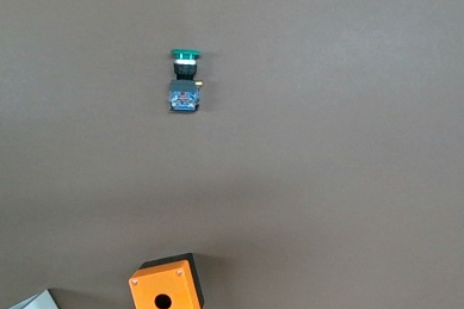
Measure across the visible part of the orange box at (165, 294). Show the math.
Real size ≈ 8.4 cm
Edge pixels: (134, 302), (199, 287)
Size in the image = sqrt((199 - 134)^2 + (302 - 287)^2) = 67 px
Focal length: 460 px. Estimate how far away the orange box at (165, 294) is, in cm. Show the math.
Distance from the camera = focal length * real size / size in the image = 460 * 8.4 / 67 = 57.7 cm
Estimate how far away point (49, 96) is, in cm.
62.2
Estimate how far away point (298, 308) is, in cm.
65.8
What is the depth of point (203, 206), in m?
0.640
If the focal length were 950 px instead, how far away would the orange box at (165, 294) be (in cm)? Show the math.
Distance from the camera = focal length * real size / size in the image = 950 * 8.4 / 67 = 119.1 cm
